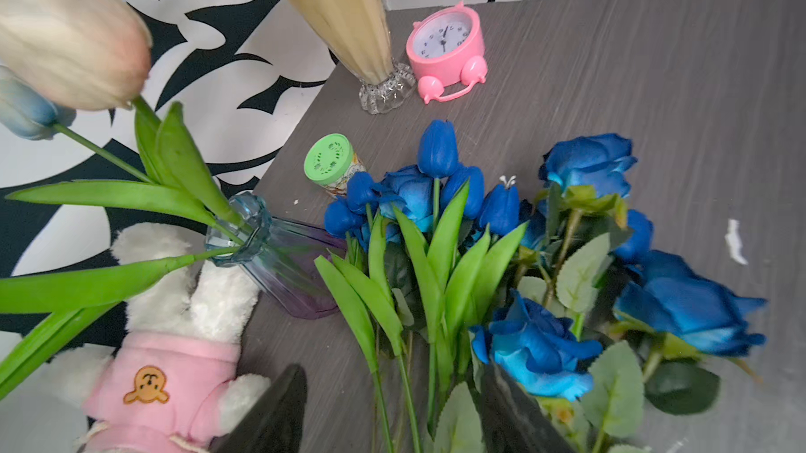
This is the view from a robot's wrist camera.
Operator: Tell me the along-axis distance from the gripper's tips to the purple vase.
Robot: Looking down the gripper's axis, the fingertips are behind the purple vase by 14.9 centimeters.
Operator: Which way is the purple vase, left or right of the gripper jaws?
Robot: Relative to the gripper, the purple vase is on the left.
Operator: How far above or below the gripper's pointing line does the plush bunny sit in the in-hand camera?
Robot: Relative to where the jaws point in the wrist view, the plush bunny is 18.7 centimeters down.
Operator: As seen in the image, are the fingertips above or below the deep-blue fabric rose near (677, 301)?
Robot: The fingertips appear below the deep-blue fabric rose near (677, 301) in the image.
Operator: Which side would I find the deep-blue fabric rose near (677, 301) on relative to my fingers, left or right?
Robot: To grasp the deep-blue fabric rose near (677, 301), the jaws have to slide right.
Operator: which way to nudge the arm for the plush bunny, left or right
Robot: The plush bunny lies to the gripper's left.
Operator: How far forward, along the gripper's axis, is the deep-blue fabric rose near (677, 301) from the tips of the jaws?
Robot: The gripper's remaining advance to be level with the deep-blue fabric rose near (677, 301) is 7.5 centimeters.
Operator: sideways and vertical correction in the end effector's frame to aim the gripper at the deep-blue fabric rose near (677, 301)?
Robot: To center the deep-blue fabric rose near (677, 301) on the tool axis, the gripper moves 17.5 centimeters right and 3.9 centimeters down.
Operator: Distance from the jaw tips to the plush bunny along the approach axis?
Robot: The plush bunny lies ahead of the gripper tips, along the gripper axis, by 11.6 centimeters.
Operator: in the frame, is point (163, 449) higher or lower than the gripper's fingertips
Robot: Point (163, 449) is lower in the frame.
